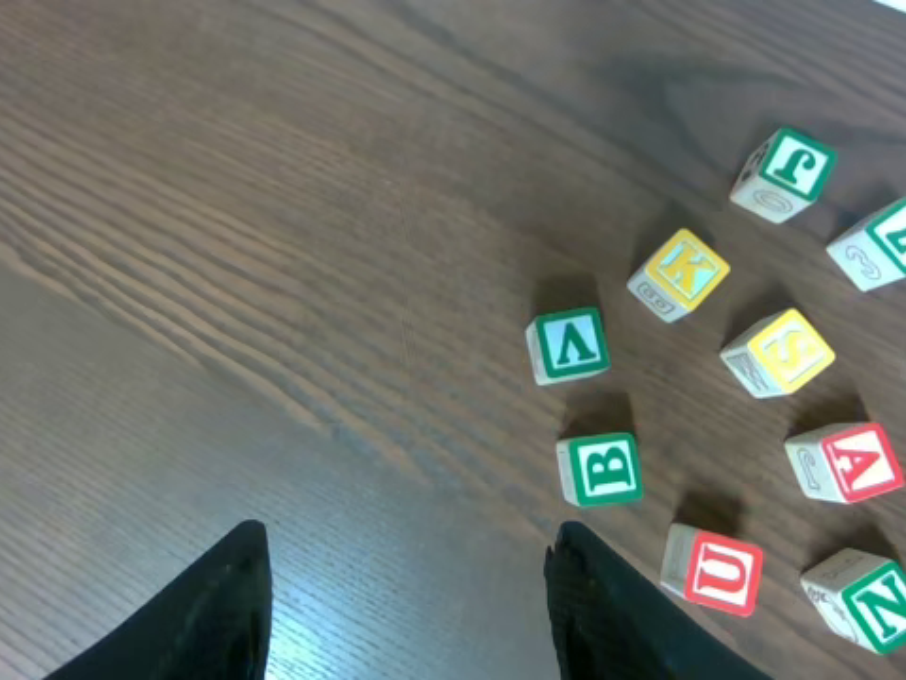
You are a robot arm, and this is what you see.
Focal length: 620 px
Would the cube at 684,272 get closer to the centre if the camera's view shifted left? no
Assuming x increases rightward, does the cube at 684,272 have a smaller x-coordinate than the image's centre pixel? no
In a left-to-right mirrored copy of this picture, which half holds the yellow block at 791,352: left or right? left
